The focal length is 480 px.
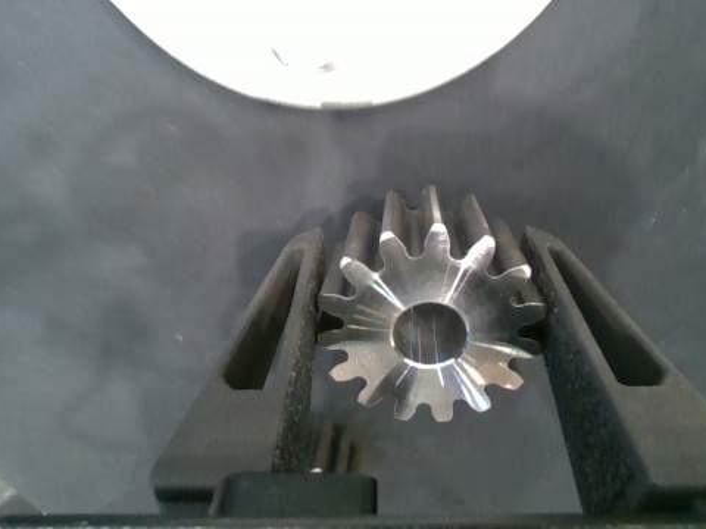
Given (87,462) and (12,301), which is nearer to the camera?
(12,301)

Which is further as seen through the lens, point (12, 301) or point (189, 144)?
point (12, 301)

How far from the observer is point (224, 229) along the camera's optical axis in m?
0.149

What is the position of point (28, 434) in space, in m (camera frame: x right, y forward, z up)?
(-0.127, 0.193, -0.067)

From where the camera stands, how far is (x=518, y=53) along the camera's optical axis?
120 millimetres

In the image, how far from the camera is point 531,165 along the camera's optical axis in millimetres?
131

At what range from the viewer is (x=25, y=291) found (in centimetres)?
16.6

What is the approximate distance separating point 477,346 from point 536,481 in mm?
108

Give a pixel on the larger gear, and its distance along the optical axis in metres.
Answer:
(428,324), 0.108 metres

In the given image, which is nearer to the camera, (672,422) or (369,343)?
(672,422)

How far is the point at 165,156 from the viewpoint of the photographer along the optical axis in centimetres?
14.2

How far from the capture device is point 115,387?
0.179 m

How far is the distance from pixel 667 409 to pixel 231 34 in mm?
123

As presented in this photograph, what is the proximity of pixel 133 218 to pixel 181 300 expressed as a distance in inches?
1.20

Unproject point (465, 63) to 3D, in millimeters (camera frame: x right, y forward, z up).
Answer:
(28, 119, 51)

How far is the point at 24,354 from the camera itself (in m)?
0.178

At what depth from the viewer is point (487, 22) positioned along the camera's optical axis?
0.114m

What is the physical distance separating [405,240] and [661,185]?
0.082 meters
